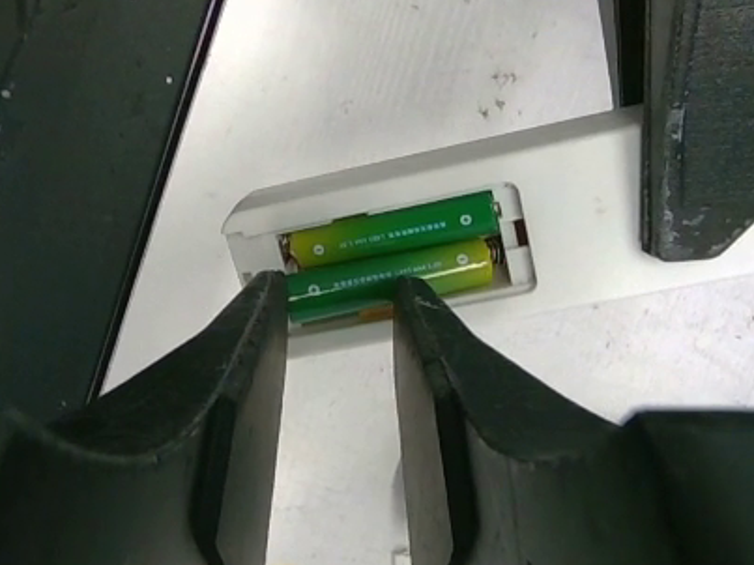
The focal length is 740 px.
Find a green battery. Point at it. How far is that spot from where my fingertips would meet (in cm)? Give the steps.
Where the fingertips would meet: at (338, 294), depth ~ 14.9 cm
Green battery: at (463, 217), depth ~ 14.4 cm
Ahead = object depth - fingertip depth = 14.4 - 14.9 = -0.5 cm
Right of the fingertips ~ 2.4 cm
Down from the fingertips ~ -1.5 cm
Distance = sqrt(ahead**2 + right**2 + down**2) = sqrt((-0.5)**2 + 2.4**2 + (-1.5)**2) = 2.9 cm
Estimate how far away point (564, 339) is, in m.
0.330
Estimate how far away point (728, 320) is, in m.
0.340
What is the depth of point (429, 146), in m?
0.307
